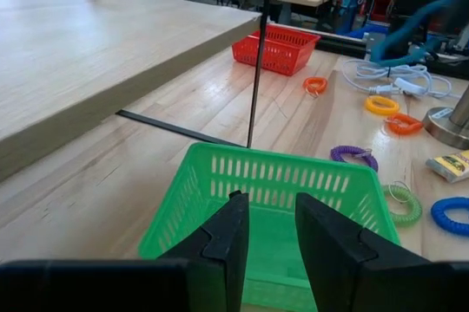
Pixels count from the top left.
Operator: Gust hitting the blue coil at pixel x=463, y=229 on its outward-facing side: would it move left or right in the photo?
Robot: Left.
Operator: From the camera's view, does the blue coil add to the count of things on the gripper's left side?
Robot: No.
